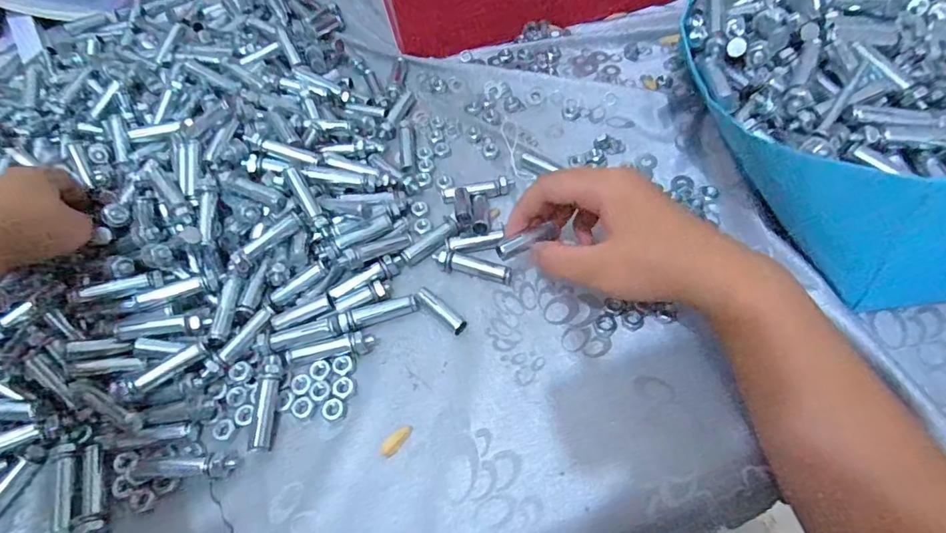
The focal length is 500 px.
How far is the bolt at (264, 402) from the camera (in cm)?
30.1
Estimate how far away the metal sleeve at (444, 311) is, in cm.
33.0
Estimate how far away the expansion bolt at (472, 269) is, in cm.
34.4
